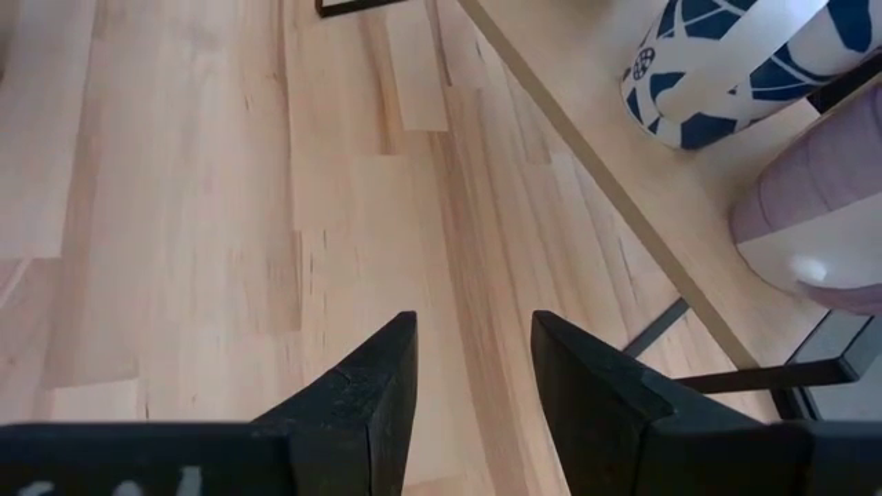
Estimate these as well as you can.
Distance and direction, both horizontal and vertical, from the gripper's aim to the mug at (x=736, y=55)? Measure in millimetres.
right by 106, up by 67
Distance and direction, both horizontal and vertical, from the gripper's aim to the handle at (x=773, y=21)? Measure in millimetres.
right by 108, up by 77
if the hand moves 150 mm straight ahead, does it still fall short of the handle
no
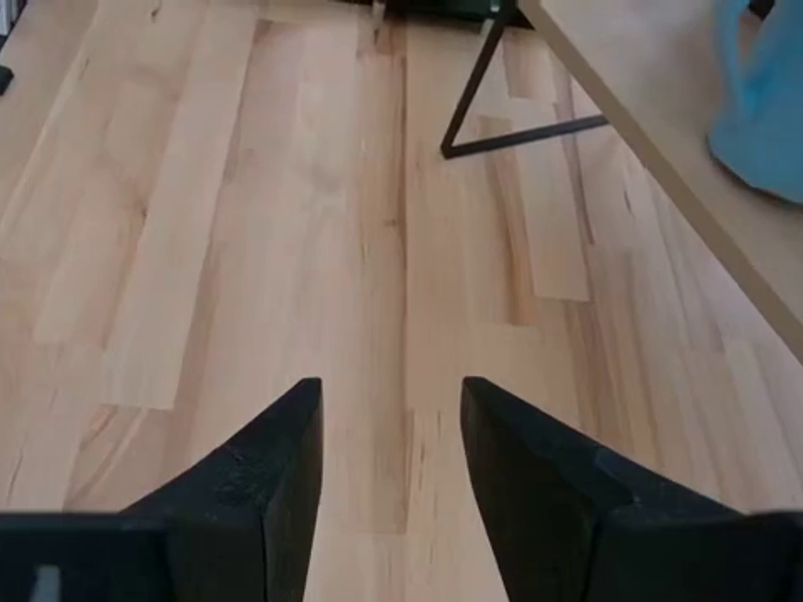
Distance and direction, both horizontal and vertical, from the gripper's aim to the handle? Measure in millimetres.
right by 164, up by 82
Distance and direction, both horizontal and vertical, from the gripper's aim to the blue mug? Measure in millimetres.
right by 183, up by 45
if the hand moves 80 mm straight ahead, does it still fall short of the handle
yes
